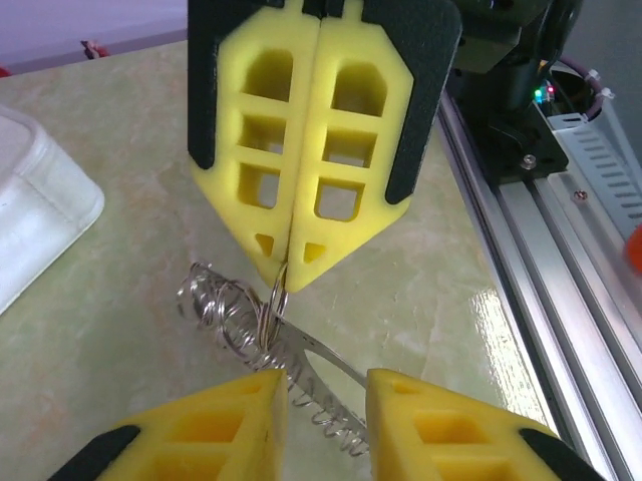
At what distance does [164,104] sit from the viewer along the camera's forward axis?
497mm

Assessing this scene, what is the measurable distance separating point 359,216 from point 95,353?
12.30 inches

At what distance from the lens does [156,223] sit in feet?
1.264

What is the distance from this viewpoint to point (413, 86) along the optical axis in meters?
0.077

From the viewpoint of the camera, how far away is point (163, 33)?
0.627 meters

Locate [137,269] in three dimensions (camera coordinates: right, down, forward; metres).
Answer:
(-0.167, 0.026, 0.357)

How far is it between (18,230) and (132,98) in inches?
10.09

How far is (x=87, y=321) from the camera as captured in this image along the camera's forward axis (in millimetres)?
334

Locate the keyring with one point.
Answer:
[269,332]

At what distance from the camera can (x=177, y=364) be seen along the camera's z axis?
30.1 cm

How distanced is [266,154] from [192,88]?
0.020 metres

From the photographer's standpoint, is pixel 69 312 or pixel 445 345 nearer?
pixel 445 345

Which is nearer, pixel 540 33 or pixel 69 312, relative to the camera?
pixel 540 33

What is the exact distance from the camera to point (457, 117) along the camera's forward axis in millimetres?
401

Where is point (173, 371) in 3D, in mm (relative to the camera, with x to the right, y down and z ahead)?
(-112, 100, 298)

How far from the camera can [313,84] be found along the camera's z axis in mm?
78

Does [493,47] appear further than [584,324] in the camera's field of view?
No

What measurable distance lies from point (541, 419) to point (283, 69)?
26.2 centimetres
